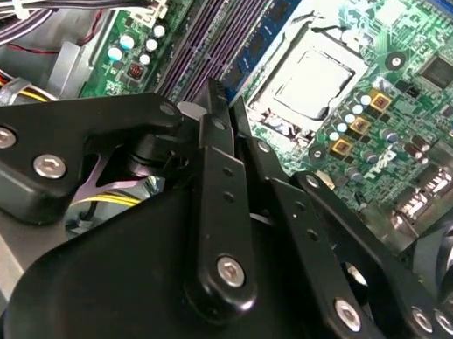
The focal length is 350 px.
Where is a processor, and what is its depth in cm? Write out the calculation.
Location: (308, 81)
Opposite edges: (295, 112), (332, 59)
Apparent size = sqrt((332 - 295)^2 + (112 - 59)^2) = 65 px
Real size ≈ 3.7 cm
Depth = focal length * real size / apparent size = 350 * 3.7 / 65 = 19.9 cm
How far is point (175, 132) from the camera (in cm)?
11.6
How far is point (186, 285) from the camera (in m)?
0.065
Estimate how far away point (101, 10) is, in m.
0.189
